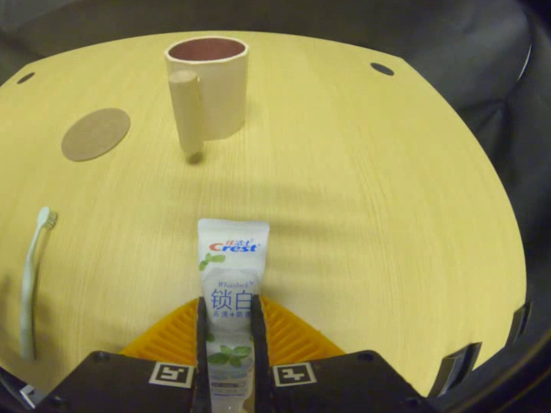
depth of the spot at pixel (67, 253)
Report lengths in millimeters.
Maybe 155 millimeters.

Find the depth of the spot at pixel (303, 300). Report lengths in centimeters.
Roughly 17.7 centimeters from the viewpoint.

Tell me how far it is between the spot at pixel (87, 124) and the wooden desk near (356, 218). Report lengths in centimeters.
I'd say 33.6 centimeters.

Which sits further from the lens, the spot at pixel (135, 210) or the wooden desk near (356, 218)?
I think the wooden desk near (356, 218).

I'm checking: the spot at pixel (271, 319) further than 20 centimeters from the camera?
No

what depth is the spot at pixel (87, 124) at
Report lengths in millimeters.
230 millimeters, roughly.

